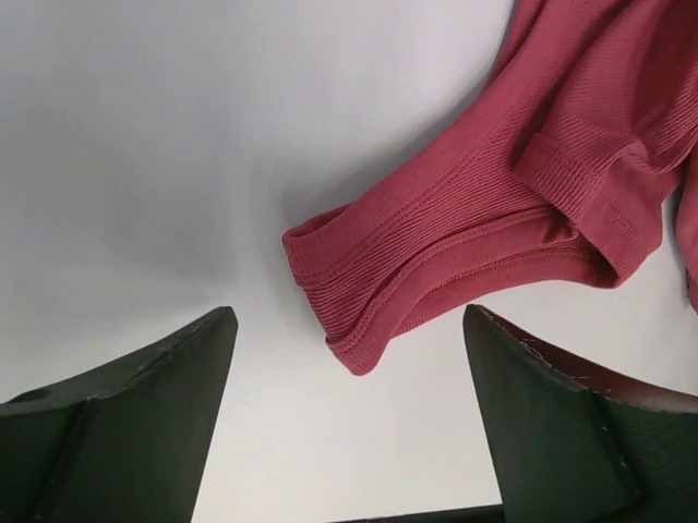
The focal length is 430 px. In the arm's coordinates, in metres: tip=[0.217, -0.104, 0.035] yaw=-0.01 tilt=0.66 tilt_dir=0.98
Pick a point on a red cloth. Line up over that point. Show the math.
Red cloth: at (546, 184)
Where the gripper would land: (329, 296)
Error right in the picture ≈ 0.098 m
Error up in the picture ≈ 0.037 m
Picture right, in the arm's axes = (cos(yaw), sin(yaw)) = (cos(-0.01), sin(-0.01)) = (1.000, -0.010)
Picture up, in the arm's axes = (-sin(yaw), cos(yaw)) = (0.010, 1.000)
Move = error right × picture right + error up × picture up = 0.098 × (1.000, -0.010) + 0.037 × (0.010, 1.000) = (0.098, 0.036) m
Target = tip + move = (0.217, -0.104) + (0.098, 0.036) = (0.315, -0.068) m
Length of the move = √(0.098² + 0.036²) = 0.104 m
Lined up already (within 0.02 m)? 0.104 ≥ 0.02, so no
